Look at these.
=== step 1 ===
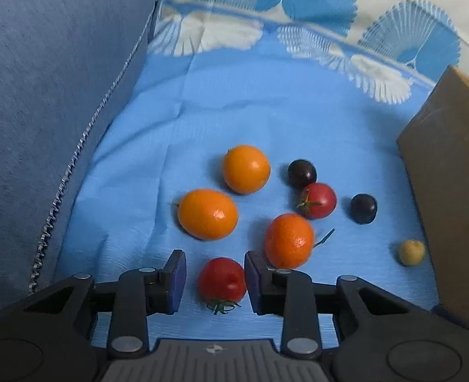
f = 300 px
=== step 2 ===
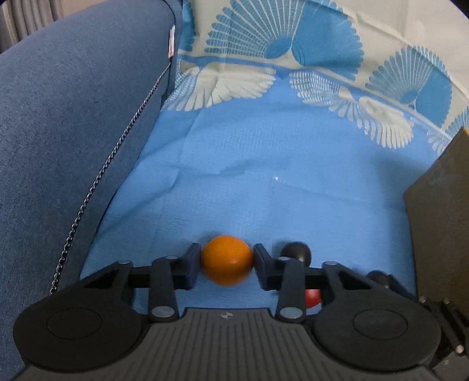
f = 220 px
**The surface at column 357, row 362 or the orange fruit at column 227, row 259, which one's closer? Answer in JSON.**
{"result": "surface at column 357, row 362"}

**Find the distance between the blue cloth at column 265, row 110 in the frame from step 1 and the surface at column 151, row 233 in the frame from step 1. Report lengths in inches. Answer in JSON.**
{"result_in": 7.4}

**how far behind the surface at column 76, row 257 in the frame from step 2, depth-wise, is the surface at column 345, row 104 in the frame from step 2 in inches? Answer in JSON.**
{"result_in": 6.3}

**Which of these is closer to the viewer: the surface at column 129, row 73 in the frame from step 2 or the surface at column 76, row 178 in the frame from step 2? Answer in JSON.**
{"result": "surface at column 76, row 178 in the frame from step 2"}

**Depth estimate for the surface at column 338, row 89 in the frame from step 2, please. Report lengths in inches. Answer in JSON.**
{"result_in": 13.0}

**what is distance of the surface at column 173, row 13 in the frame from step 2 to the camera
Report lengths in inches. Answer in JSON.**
{"result_in": 9.7}

